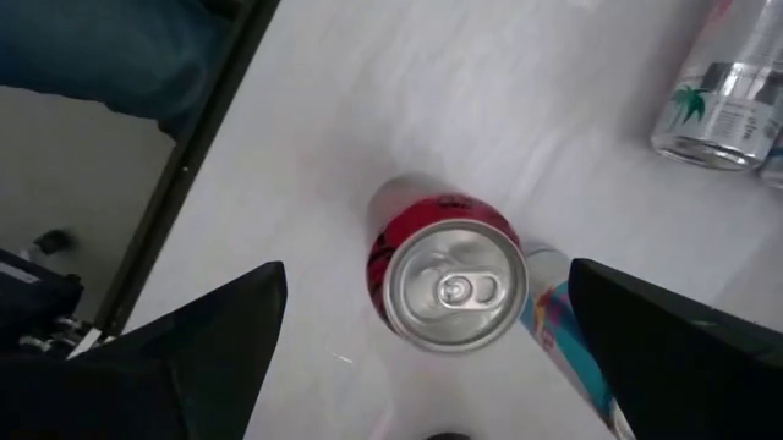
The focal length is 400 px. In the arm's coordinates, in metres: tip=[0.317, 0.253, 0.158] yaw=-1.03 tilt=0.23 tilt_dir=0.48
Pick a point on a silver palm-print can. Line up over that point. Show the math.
Silver palm-print can: pixel (731, 91)
Where the gripper would land: (417, 258)
Offset right in the picture ≈ 0.181 m
Offset up in the picture ≈ 0.076 m
Picture right, in the arm's axes = (cos(yaw), sin(yaw)) = (cos(-1.03), sin(-1.03)) = (0.515, -0.857)
Picture up, in the arm's axes = (-sin(yaw), cos(yaw)) = (0.857, 0.515)
Move = offset right · picture right + offset up · picture up = 0.181 · (0.515, -0.857) + 0.076 · (0.857, 0.515) = (0.158, -0.116) m
New position = tip + move = (0.317, 0.253) + (0.158, -0.116) = (0.475, 0.137) m
Distance to move = √(0.158² + (-0.116)²) = 0.196 m
Lined up before moving (within 0.02 m)? 0.196 ≥ 0.02, so no
